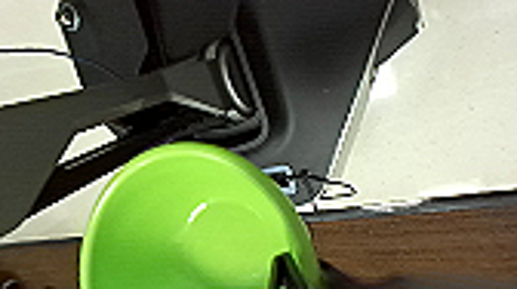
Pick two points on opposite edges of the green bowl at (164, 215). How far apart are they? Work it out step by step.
True size ≈ 13.1 cm
Opposite edges: (90, 215), (300, 215)
Size in the image = 300 − 90 = 210 px
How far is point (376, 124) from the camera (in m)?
0.701
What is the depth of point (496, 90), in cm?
59.6
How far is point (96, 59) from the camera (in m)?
0.590
